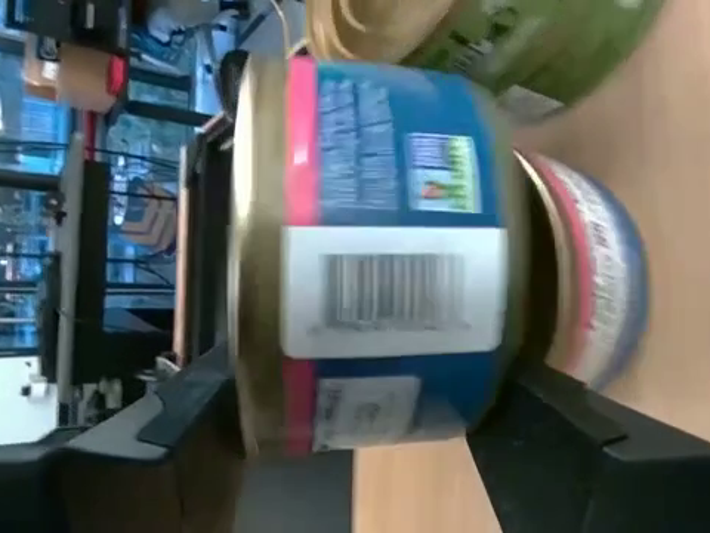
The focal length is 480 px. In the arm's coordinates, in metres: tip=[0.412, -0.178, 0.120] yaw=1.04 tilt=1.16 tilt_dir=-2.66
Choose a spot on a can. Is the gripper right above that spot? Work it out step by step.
Can: pixel (380, 246)
Spot straight below the gripper: (563, 348)
Offset right in the picture ≈ 0.036 m, ignoring height (the point only appears left of the landing spot because of the viewpoint)
Offset up in the picture ≈ 0.016 m
Picture right, in the arm's axes = (cos(yaw), sin(yaw)) = (cos(1.04), sin(1.04)) = (0.506, 0.862)
Picture up, in the arm's axes = (-sin(yaw), cos(yaw)) = (-0.862, 0.506)
Move = offset right · picture right + offset up · picture up = 0.036 · (0.506, 0.862) + 0.016 · (-0.862, 0.506) = (0.004, 0.039) m
Goal = tip + move = (0.412, -0.178) + (0.004, 0.039) = (0.416, -0.139) m
Distance to move = √(0.004² + 0.039²) = 0.039 m
Lined up (within 0.02 m)? 0.039 ≥ 0.02, so no
